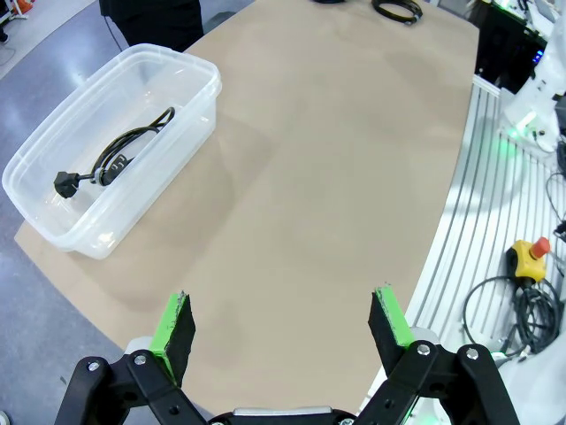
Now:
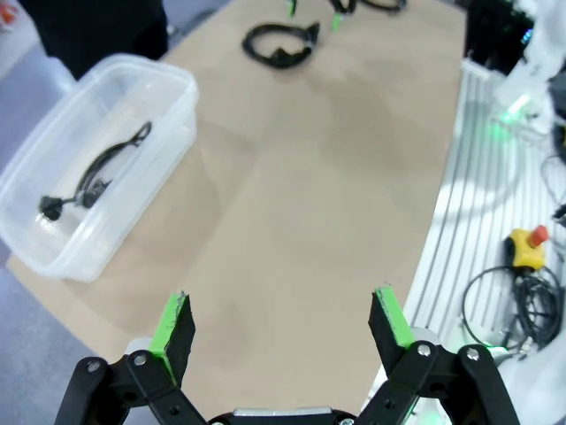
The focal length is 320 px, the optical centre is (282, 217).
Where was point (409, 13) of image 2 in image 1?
[424, 26]
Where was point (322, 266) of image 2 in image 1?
[331, 259]
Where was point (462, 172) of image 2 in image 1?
[469, 182]
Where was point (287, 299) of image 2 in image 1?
[295, 289]
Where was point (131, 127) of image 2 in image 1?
[151, 113]
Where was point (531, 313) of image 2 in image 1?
[529, 324]
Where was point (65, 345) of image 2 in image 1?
[61, 333]
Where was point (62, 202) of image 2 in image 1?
[79, 177]
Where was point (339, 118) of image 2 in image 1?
[353, 120]
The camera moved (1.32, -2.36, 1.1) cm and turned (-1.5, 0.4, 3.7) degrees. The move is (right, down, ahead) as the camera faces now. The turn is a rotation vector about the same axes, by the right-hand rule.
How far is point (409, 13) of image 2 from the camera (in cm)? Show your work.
Same point in image 1: (424, 26)
Lens distortion: too large to triangulate
Estimated depth ~ 69.7 cm
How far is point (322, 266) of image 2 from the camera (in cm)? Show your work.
Same point in image 1: (331, 259)
Lens distortion: small
Corrected for the turn = (331, 259) rotated by (1.5, -0.4, -3.7) degrees = (331, 247)
Disparity in y = 247 - 266 = -19 px
Pixels from centre = 247 - 217 = 30 px
Depth = (focal length * move down - pixels from centre * move ahead) / disparity = (320 * (-2.36) - 30 * 1.1) / (-19) = (-755.2 - 33) / (-19) = -788.2 / (-19) = 41.5 cm
